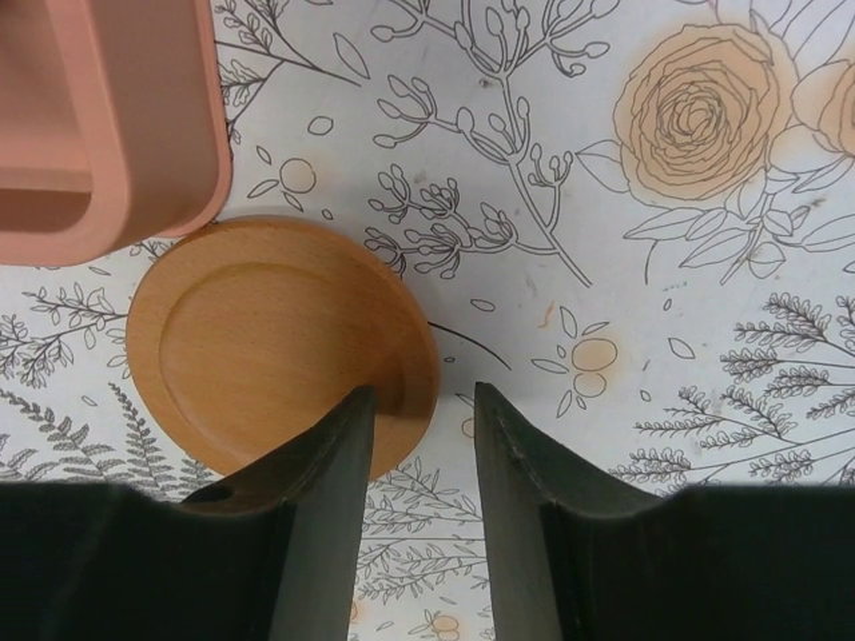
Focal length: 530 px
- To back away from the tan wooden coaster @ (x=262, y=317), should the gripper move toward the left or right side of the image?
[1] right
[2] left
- 1
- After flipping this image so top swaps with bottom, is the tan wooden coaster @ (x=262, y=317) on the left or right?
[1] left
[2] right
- 1
